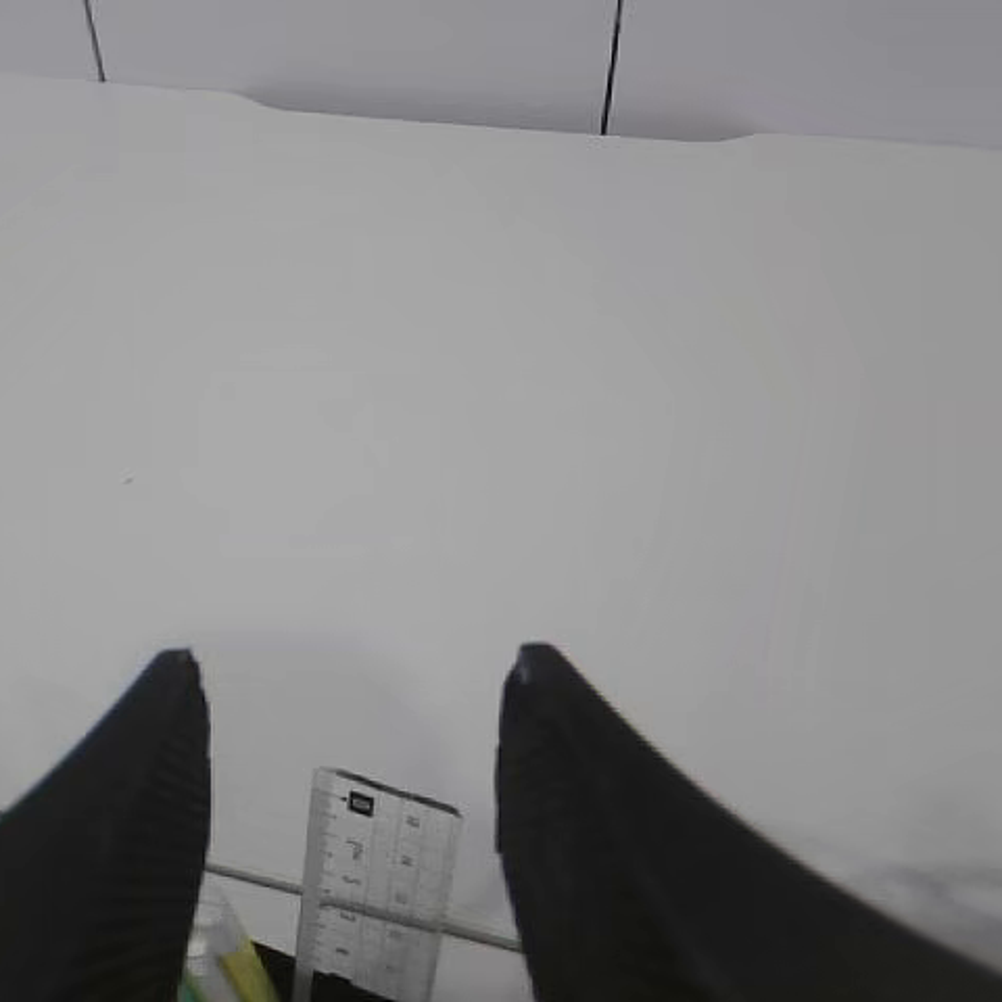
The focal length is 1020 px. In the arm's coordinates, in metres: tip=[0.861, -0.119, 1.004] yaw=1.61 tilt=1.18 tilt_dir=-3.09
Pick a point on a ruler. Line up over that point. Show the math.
Ruler: at (374, 888)
Where the gripper would land: below the picture
Gap right in the picture ≈ 0.003 m
Gap up in the picture ≈ 0.018 m
Picture right, in the arm's axes = (cos(yaw), sin(yaw)) = (cos(1.61), sin(1.61)) = (-0.039, 0.999)
Picture up, in the arm's axes = (-sin(yaw), cos(yaw)) = (-0.999, -0.039)
Move = gap right × picture right + gap up × picture up = 0.003 × (-0.039, 0.999) + 0.018 × (-0.999, -0.039) = (-0.018, 0.002) m
Target = tip + move = (0.861, -0.119) + (-0.018, 0.002) = (0.843, -0.117) m
Distance to move = √((-0.018)² + 0.002²) = 0.018 m
Lined up to begin with (within 0.02 m)? 0.018 < 0.02, so yes
